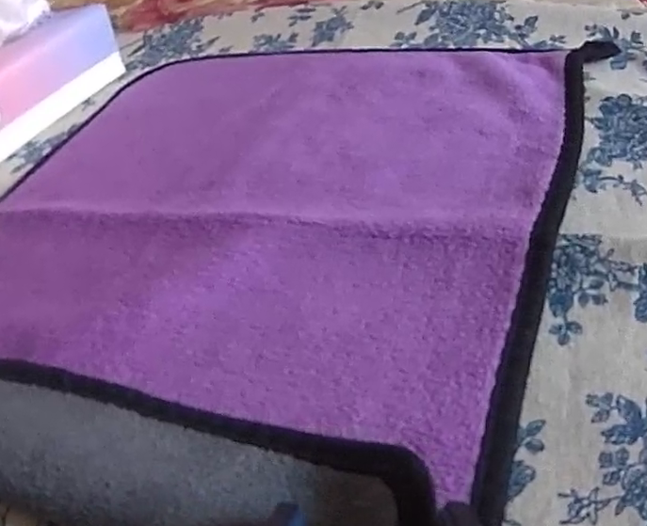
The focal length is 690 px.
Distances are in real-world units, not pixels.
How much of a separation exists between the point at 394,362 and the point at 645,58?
0.266 meters

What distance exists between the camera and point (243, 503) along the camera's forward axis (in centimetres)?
14.9

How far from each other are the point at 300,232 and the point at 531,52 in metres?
0.197

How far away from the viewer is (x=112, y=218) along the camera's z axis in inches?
11.72

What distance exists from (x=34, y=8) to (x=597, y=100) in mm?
372

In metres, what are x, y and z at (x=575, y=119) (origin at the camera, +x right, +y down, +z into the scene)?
(0.112, -0.067, 0.297)

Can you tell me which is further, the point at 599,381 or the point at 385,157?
the point at 385,157

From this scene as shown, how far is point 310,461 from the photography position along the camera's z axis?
0.511 ft

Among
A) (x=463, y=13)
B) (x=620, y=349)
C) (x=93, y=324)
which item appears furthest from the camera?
(x=463, y=13)

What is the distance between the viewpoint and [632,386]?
0.610 ft

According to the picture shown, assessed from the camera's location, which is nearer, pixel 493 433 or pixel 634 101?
pixel 493 433

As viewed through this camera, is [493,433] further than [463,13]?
No

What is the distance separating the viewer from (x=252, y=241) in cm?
25.9

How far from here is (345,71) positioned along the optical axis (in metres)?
0.385

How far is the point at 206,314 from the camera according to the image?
23.8 centimetres

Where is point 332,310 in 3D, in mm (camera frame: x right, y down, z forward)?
(3, 15, 229)

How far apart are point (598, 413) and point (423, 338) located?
0.190ft

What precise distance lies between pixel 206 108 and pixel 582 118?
0.655ft

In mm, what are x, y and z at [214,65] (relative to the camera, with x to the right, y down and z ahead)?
(-70, -128, 433)

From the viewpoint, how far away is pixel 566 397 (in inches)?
7.38

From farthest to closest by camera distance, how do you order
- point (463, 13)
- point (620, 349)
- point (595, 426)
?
point (463, 13), point (620, 349), point (595, 426)

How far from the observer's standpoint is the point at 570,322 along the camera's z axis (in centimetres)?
21.0

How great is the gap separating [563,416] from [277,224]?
129 millimetres
